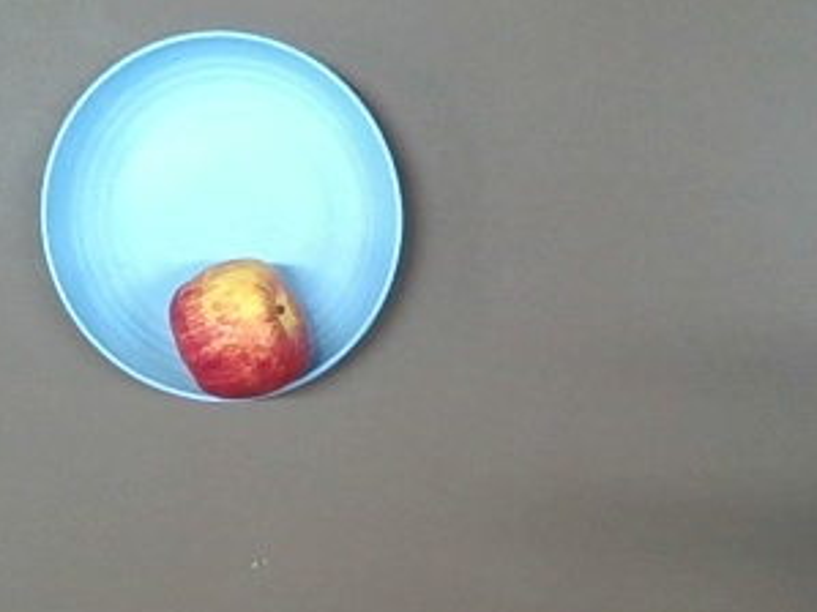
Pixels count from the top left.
Is the red apple at pixel <239, 329> too wide for the jaws at an opening of 90 mm? Yes or no?
=> No.
Camera directions only: what left/right, up/down and forward/back move takes the red apple at pixel <239, 329> to the pale blue plate at pixel <219, 148>? [millimetres]
=> left: 18, up: 104 and forward: 52
